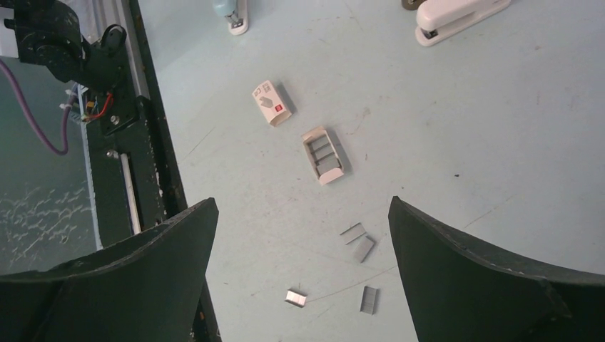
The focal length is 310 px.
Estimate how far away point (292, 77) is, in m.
0.41
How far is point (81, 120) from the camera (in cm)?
51.5
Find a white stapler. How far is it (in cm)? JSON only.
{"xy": [444, 16], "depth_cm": 32.0}
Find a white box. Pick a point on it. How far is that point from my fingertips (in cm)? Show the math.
Where the fingertips would meet: pixel (301, 206), depth ≈ 14.9 cm
White box: pixel (270, 102), depth ≈ 39.1 cm
Forward = object depth - fingertip depth = 39.1 - 14.9 = 24.2 cm
Right of the fingertips ≈ -4.3 cm
Down from the fingertips ≈ -10.3 cm
Total distance = √(forward² + right² + down²) = √(24.2² + (-4.3)² + (-10.3)²) = 26.6 cm
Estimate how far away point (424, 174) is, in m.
0.33
